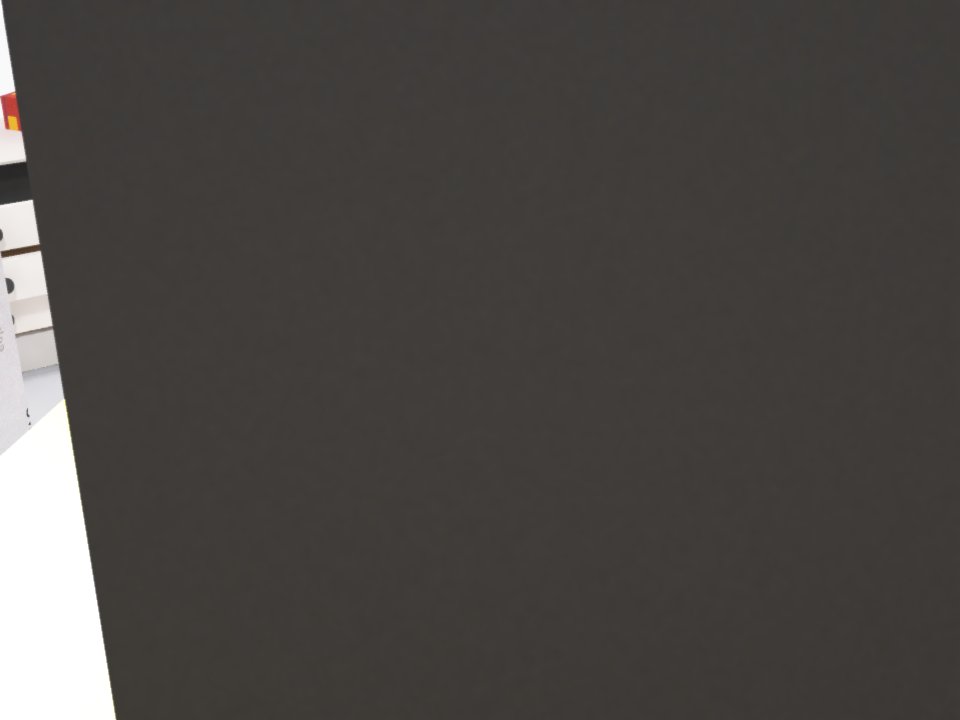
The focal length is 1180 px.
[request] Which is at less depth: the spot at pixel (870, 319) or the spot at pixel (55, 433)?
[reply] the spot at pixel (870, 319)
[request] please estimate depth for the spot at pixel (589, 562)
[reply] ~0.207 meters
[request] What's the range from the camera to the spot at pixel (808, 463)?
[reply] ~0.189 meters
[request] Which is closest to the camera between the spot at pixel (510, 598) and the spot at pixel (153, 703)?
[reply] the spot at pixel (510, 598)
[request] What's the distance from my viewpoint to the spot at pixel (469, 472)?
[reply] ~0.205 meters
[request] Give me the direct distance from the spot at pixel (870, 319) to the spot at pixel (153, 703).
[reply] ~0.166 meters
